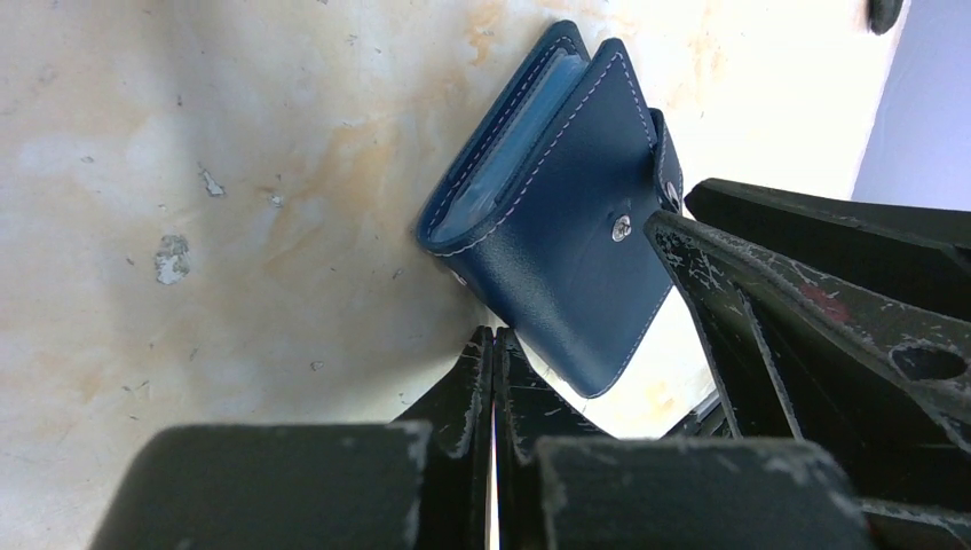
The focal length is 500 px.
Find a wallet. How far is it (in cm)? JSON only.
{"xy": [561, 177], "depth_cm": 12.9}
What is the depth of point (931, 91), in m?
0.49
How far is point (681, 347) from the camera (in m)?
0.28
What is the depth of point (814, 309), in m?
0.10
